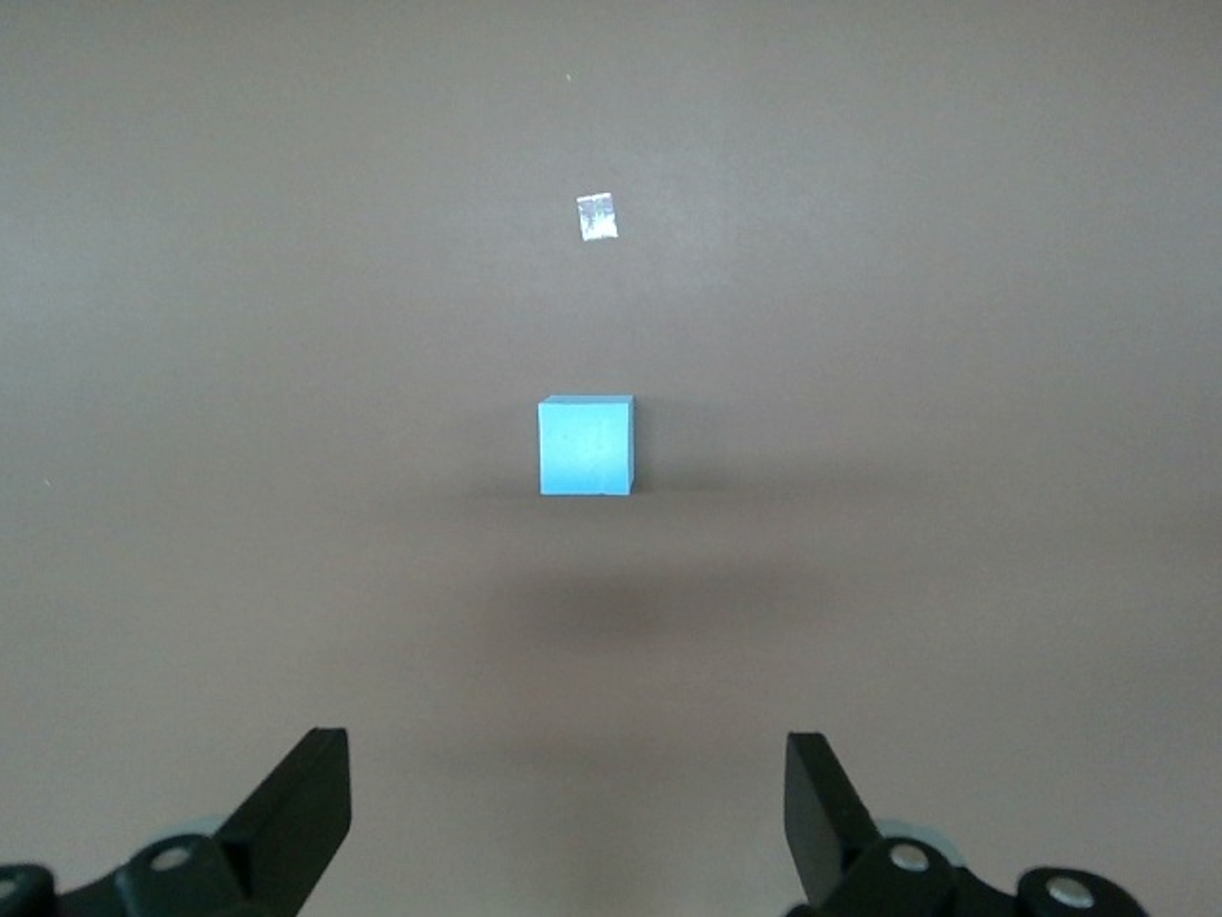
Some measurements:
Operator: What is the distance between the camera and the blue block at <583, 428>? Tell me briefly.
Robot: The z-distance from the camera to the blue block at <583, 428> is 48 cm.
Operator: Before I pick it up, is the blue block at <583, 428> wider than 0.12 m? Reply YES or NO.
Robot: NO
